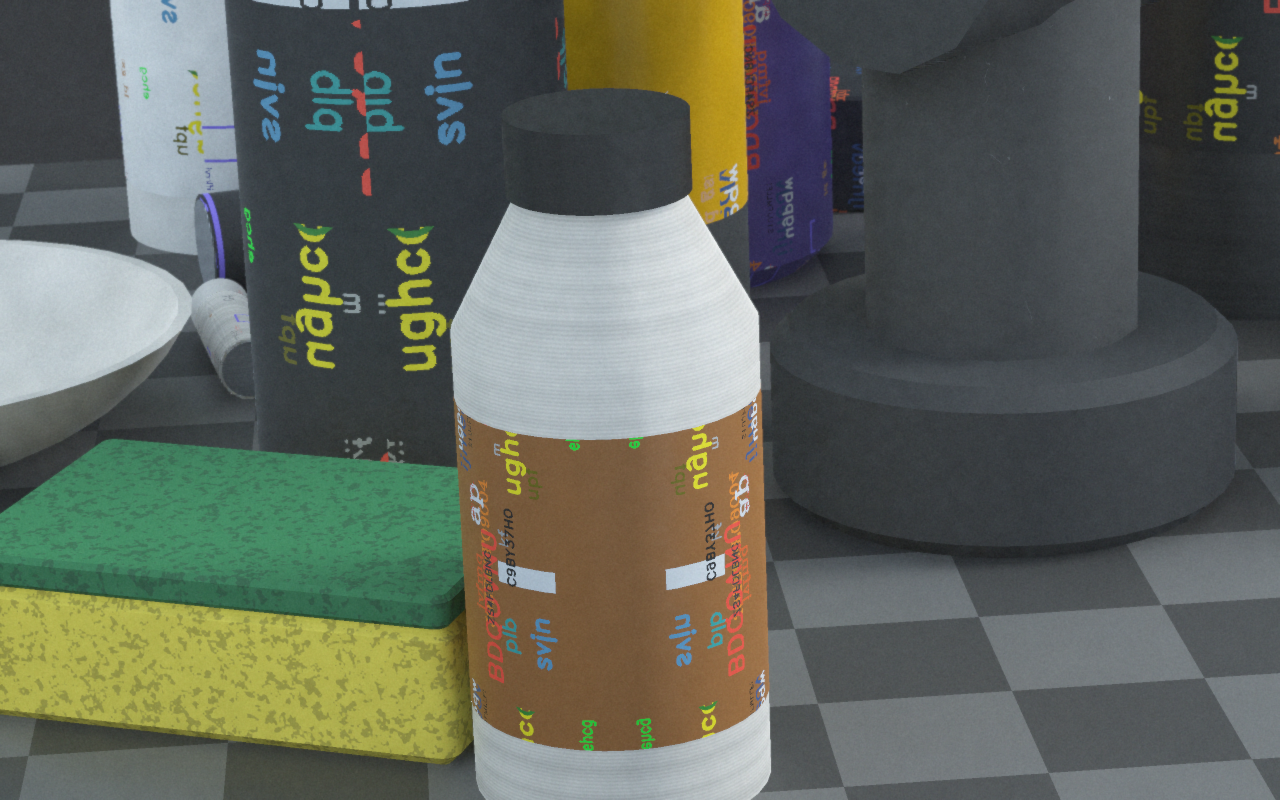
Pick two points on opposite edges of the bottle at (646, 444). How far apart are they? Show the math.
True size ≈ 4.9 cm
Edges: (457, 451), (762, 440)
Size in the image = √((762 - 457)² + (451 - 440)²) = 305 px
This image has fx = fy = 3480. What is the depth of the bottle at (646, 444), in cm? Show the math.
Depth = focal length · true size / size in the image = 3480 · 4.9 / 305 = 55.9 cm
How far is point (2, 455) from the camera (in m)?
0.719
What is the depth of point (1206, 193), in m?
0.802
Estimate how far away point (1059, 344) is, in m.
0.677
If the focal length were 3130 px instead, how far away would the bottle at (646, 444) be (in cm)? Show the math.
Depth = focal length · true size / size in the image = 3130 · 4.9 / 305 = 50.3 cm
